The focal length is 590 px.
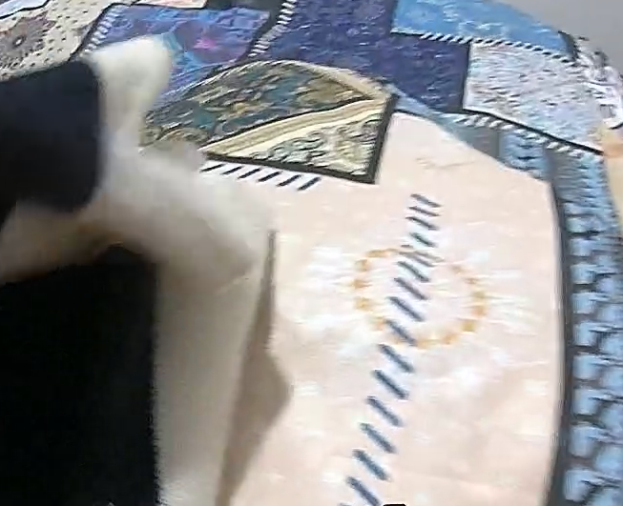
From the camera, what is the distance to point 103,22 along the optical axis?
62.6 cm

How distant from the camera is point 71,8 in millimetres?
650

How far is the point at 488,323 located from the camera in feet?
0.723

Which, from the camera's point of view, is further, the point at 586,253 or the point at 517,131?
the point at 517,131

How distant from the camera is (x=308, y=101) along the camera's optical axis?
356 millimetres

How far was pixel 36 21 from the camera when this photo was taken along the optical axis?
0.647 meters

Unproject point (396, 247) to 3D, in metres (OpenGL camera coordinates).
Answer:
(0.037, 0.003, -0.255)

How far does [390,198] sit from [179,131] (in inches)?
5.10

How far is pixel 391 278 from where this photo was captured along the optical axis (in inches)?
9.28

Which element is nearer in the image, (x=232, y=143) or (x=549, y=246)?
(x=549, y=246)

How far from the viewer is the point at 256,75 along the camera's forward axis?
1.339 ft

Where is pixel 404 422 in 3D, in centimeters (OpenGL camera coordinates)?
(3.3, -5.7, -19.6)

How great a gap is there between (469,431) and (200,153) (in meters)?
0.186

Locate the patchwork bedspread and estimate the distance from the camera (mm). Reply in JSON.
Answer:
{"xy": [450, 316], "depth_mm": 222}

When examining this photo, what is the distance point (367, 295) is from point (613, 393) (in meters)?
0.104

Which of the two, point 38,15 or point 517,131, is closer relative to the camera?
point 517,131

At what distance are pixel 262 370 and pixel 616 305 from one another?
0.150 m

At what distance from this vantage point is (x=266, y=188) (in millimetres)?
290
